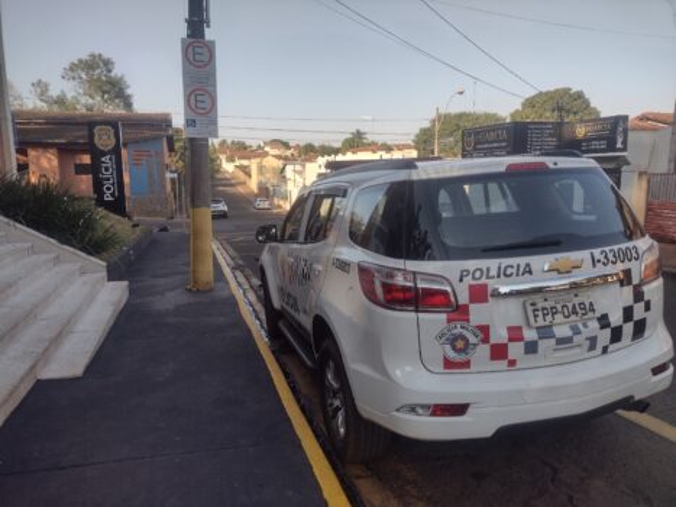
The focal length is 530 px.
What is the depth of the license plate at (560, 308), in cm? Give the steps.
Endpoints: (525, 313), (595, 303)
Real size ≈ 34.7 cm
Size in the image = √((595 - 525)² + (313 - 303)²) = 71 px
Depth = focal length · real size / size in the image = 530 · 34.7 / 71 = 259.0 cm
